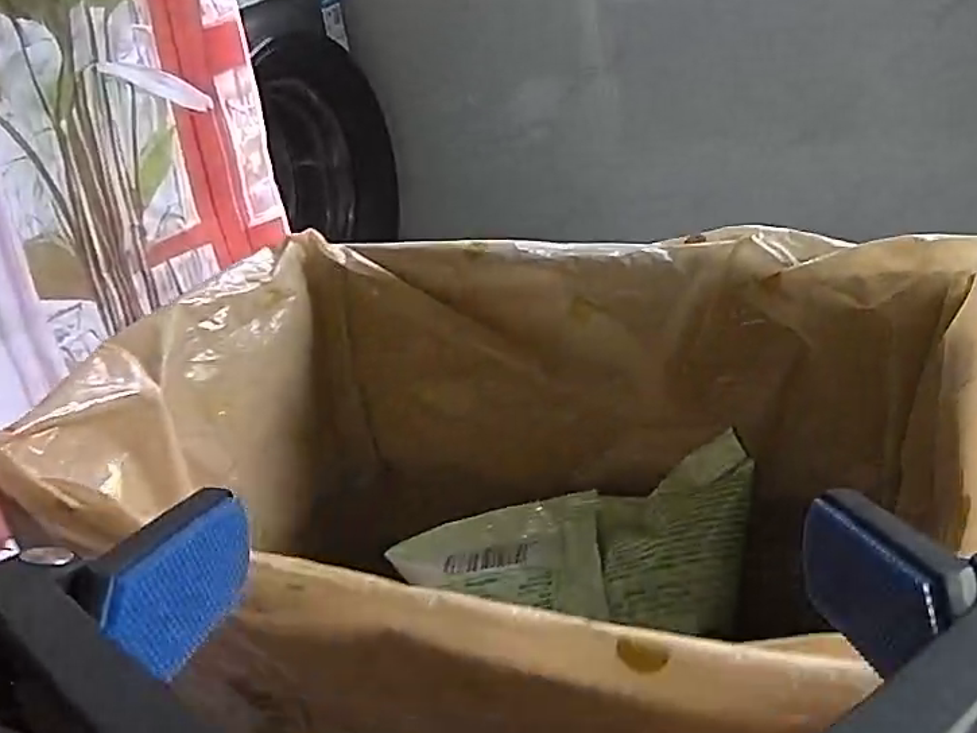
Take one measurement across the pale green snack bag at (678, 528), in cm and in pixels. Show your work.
Actual span ≈ 5.9 cm
Edge pixels: (598, 517), (745, 537)
Span in the image = √((745 - 598)² + (537 - 517)²) = 148 px
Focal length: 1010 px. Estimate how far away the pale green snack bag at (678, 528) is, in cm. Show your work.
Depth = focal length · actual span / span in the image = 1010 · 5.9 / 148 = 40.3 cm
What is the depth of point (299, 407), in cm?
43.4
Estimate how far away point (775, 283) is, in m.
0.36
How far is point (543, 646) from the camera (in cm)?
19.9
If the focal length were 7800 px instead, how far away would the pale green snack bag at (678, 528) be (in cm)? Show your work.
Depth = focal length · actual span / span in the image = 7800 · 5.9 / 148 = 310.9 cm
